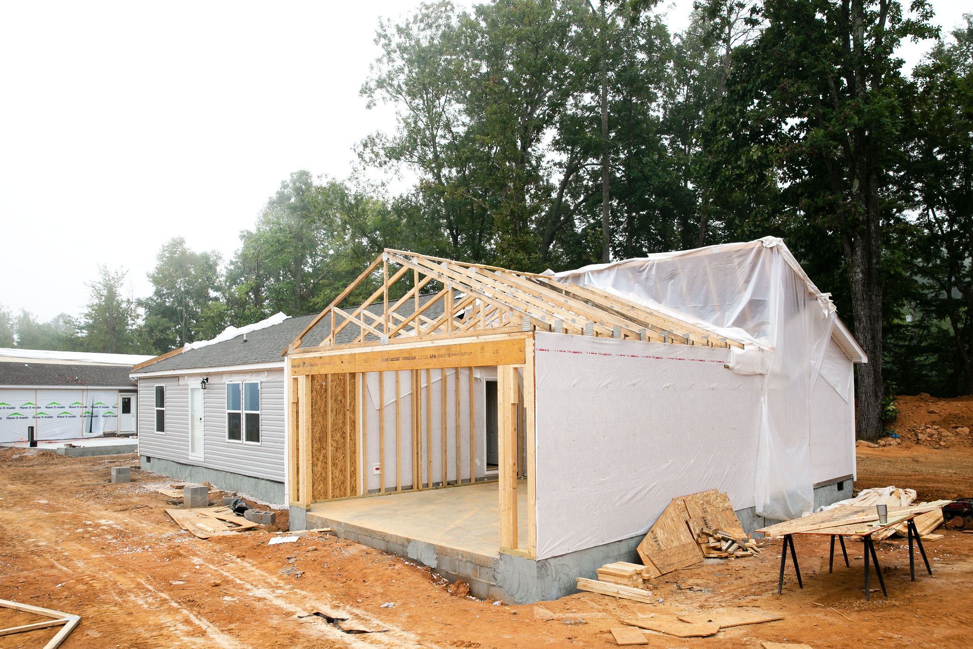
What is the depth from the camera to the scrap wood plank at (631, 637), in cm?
516.0
